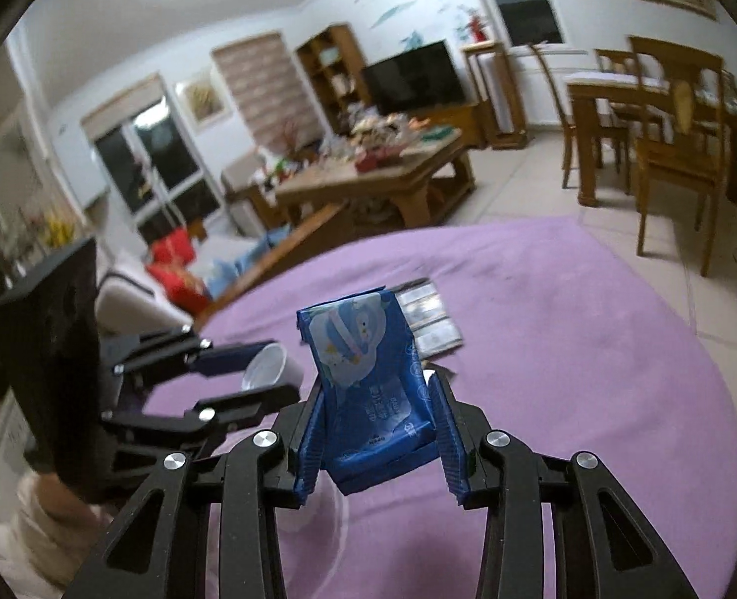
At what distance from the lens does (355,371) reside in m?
0.132

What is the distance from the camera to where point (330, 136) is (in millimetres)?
4255

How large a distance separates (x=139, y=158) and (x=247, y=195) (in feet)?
5.064

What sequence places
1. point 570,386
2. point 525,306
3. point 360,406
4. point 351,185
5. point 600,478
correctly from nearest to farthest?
point 600,478, point 360,406, point 570,386, point 525,306, point 351,185

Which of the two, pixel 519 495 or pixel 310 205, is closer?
pixel 519 495

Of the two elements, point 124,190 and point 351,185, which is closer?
point 351,185

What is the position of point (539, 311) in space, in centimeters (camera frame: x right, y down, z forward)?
(13.8, 0.9, 22.1)

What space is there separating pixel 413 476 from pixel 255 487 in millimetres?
126

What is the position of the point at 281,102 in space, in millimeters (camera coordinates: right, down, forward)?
(-1254, -2802, 3604)

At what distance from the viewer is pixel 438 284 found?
292 millimetres

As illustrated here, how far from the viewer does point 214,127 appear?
3.107 metres

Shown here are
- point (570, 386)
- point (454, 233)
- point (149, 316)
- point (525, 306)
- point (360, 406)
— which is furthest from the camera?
point (149, 316)

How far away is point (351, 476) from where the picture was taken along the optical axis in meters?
0.116

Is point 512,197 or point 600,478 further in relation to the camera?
point 512,197

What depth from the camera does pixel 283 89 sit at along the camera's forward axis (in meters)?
3.566

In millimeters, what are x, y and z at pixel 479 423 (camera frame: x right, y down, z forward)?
(40, 45, 100)

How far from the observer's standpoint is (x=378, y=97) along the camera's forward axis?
349.8 centimetres

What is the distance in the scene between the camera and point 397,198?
6.041 feet

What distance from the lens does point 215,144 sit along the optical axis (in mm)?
3187

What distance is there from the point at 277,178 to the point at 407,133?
72.45 inches

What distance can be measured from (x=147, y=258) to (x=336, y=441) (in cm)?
358.6

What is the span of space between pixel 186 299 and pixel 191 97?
3.376 m

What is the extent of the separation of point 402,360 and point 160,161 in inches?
157.56
